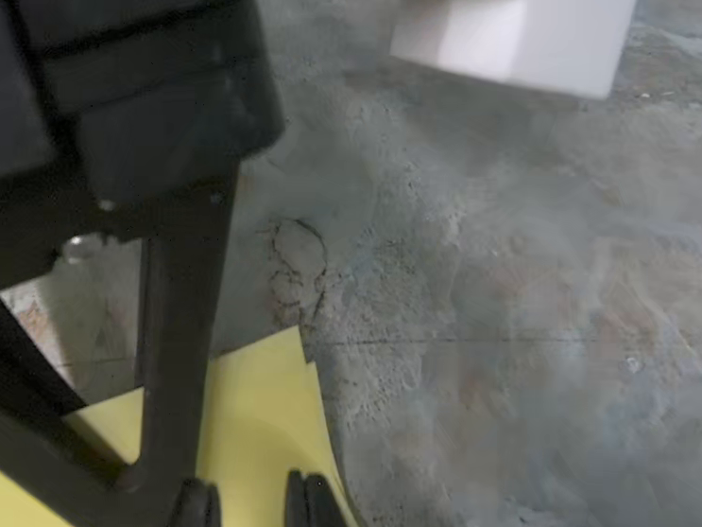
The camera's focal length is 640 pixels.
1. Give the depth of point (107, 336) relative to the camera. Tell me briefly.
About 14.2 cm from the camera.
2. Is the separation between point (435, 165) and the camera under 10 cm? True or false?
false
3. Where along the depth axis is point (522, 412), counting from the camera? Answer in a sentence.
It's about 15.6 cm away.
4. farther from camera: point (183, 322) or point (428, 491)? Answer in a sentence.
I'd go with point (428, 491).
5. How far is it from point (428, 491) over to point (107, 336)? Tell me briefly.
7.5 cm or so.
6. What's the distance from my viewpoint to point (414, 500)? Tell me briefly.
Roughly 14.2 cm.
